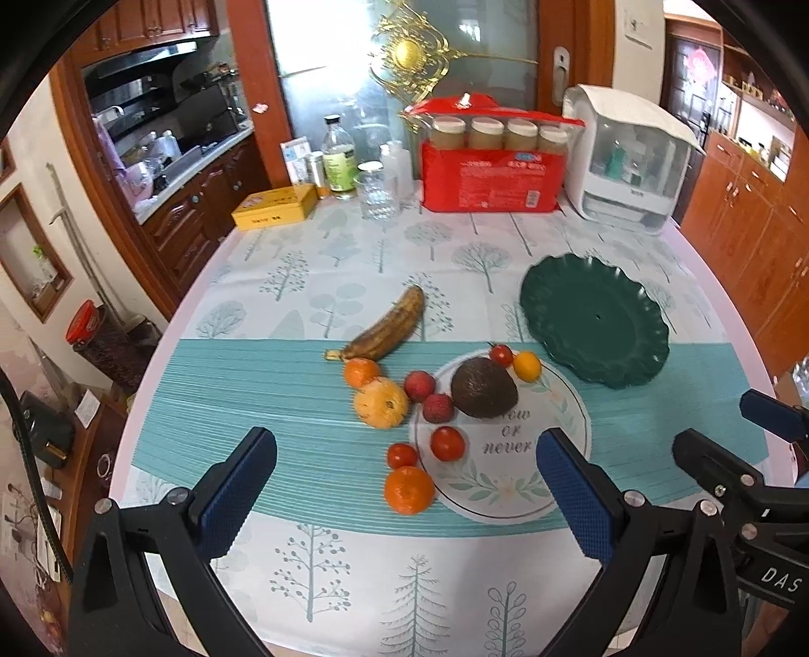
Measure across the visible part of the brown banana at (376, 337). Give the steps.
Physical size ≈ 12.6 cm
Opposite edges: (347, 360), (424, 300)
Size in the image = √((424 - 347)² + (360 - 300)²) = 98 px
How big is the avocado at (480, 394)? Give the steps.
Physical size ≈ 5.8 cm
Opposite edges: (468, 415), (499, 365)
Size in the image = √((499 - 468)² + (415 - 365)²) = 59 px
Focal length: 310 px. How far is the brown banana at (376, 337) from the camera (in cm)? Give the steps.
Distance = focal length · physical size / size in the image = 310 · 12.6 / 98 = 39.9 cm
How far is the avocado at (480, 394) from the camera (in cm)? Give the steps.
Distance = focal length · physical size / size in the image = 310 · 5.8 / 59 = 30.5 cm
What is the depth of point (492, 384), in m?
0.293
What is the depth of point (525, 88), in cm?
50.0
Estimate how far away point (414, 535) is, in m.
0.253
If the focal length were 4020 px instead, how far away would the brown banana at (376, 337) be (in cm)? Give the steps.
Distance = focal length · physical size / size in the image = 4020 · 12.6 / 98 = 516.9 cm
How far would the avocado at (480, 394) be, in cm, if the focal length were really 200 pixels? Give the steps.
Distance = focal length · physical size / size in the image = 200 · 5.8 / 59 = 19.7 cm
